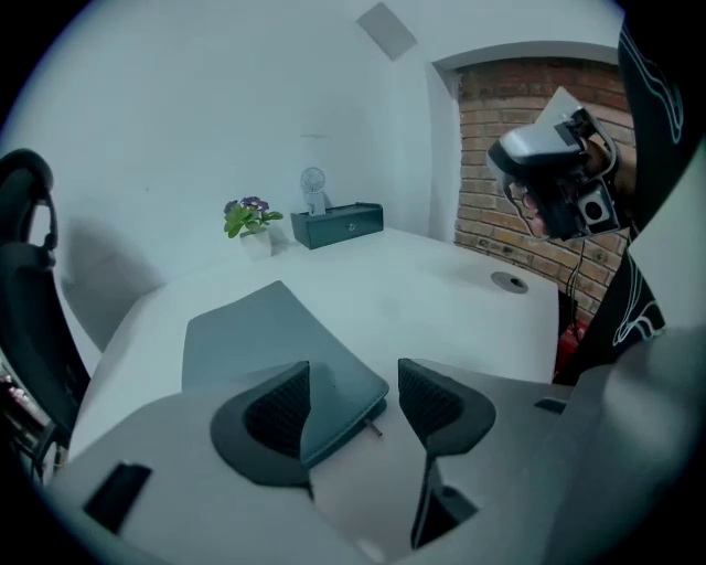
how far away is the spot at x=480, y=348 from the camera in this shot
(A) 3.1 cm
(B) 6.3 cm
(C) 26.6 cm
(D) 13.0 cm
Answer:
D
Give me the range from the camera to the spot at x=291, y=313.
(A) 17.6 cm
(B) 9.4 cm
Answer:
A
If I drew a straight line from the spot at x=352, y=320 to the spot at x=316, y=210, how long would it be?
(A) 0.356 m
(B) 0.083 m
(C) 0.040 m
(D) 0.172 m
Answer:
A
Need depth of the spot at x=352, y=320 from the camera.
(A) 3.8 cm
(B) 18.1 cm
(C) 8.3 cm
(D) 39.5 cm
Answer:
B
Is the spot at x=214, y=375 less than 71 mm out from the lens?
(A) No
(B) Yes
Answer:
A
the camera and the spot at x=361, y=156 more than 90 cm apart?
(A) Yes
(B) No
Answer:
B
